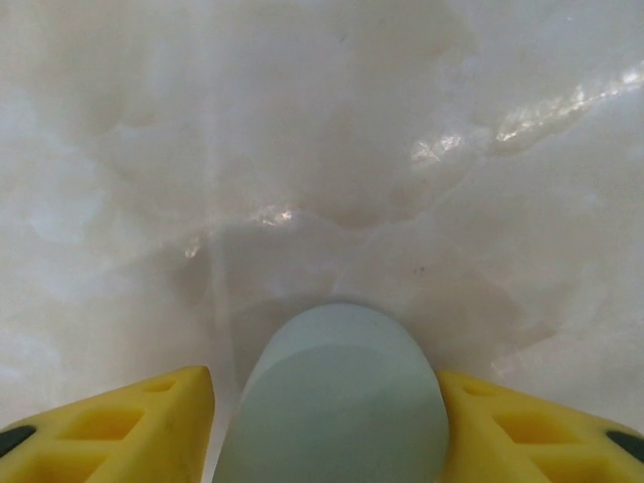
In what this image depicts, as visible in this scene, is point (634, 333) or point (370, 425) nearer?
point (370, 425)

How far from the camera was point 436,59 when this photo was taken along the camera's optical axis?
7.8 centimetres

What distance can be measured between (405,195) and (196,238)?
0.156ft

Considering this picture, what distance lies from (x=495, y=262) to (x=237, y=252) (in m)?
0.058

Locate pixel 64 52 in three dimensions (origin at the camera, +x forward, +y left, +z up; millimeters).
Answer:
(82, 52, 40)

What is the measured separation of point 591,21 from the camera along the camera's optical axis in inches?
2.92

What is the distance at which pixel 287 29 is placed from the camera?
0.256ft

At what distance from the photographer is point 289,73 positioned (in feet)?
0.263

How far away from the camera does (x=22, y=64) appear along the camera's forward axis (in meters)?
0.083

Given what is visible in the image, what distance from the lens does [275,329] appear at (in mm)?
95

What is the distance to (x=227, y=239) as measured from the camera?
9.0 cm

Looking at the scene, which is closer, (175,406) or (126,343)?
(175,406)

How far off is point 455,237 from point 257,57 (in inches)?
2.21

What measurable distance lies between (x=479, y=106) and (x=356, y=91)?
0.082ft

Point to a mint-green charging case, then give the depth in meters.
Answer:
(337, 403), 0.068 meters

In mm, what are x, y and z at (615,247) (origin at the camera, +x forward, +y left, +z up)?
(85, -65, 0)

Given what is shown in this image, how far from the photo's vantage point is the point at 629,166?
81 millimetres
